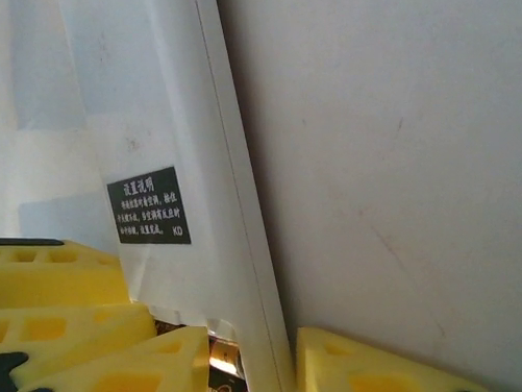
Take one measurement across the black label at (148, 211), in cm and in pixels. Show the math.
Real size ≈ 1.7 cm
Edges: (140, 175), (156, 243)
Size in pixels = √((156 - 140)² + (243 - 175)²) = 70 px
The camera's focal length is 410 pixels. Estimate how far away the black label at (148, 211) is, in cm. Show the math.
Depth = focal length · real size / size in pixels = 410 · 1.7 / 70 = 10.0 cm
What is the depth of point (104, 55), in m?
0.102
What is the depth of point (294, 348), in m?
0.097
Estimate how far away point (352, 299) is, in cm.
8.4
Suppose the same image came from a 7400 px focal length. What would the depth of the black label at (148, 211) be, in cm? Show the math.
Depth = focal length · real size / size in pixels = 7400 · 1.7 / 70 = 179.7 cm
